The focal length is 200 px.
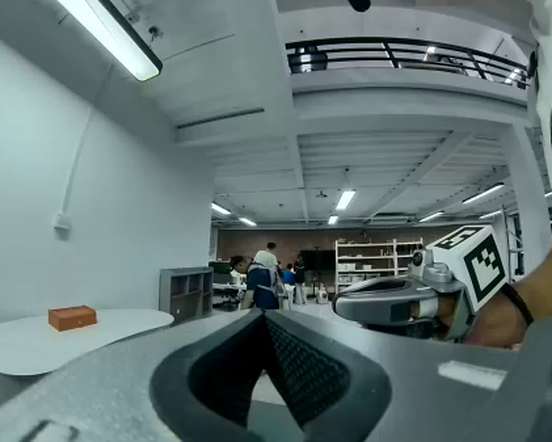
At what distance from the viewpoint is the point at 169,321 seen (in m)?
1.128

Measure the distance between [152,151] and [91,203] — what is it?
31.91 inches

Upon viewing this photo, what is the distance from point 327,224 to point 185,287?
4.441m

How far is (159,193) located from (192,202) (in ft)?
1.922

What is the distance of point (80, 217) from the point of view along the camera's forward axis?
960 mm

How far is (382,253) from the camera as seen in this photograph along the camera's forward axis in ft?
17.566

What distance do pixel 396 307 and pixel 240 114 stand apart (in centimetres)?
209.4

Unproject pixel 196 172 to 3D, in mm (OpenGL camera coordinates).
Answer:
(-1034, 633, -2402)

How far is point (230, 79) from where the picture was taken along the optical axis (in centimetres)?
137.1

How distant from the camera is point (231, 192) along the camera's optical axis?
13.754 ft

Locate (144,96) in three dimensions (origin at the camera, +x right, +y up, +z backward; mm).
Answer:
(-1201, 1165, -1423)

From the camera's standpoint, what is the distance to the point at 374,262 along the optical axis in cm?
541.6

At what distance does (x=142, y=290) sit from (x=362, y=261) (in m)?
5.429

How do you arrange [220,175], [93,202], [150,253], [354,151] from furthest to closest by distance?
[220,175] > [354,151] > [150,253] > [93,202]

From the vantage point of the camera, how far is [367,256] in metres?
5.433

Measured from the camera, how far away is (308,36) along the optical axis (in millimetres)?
1827

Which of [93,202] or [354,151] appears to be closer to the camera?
[93,202]

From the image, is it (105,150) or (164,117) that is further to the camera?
(164,117)

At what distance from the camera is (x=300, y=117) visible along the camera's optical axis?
1.583 meters

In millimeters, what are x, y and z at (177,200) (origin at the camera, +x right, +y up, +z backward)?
(-1090, 232, -2035)

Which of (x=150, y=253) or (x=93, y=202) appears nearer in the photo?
(x=93, y=202)

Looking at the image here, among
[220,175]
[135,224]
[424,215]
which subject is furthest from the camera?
[424,215]

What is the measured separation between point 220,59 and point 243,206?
4.268 metres
